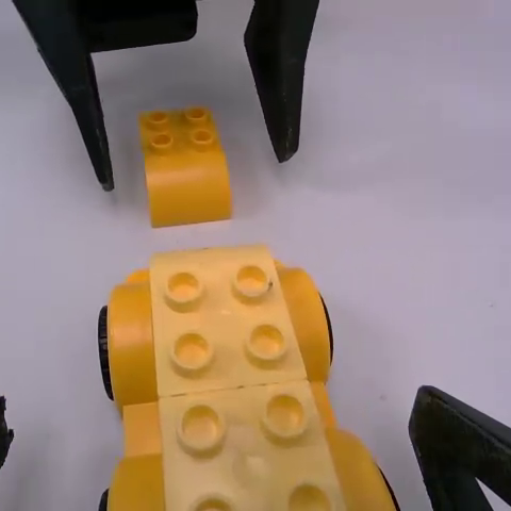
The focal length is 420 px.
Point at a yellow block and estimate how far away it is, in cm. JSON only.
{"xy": [186, 167], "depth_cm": 16.0}
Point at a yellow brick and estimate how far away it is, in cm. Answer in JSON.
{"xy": [245, 449], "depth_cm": 7.8}
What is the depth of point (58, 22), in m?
0.132
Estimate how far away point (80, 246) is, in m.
0.161
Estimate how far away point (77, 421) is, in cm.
12.0
